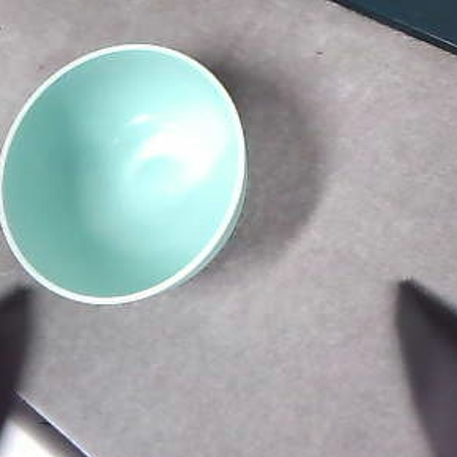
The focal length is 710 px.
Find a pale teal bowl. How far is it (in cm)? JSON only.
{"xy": [122, 172], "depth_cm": 37.4}
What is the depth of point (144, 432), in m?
0.33
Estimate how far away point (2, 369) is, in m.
0.10
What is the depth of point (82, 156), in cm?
37.4
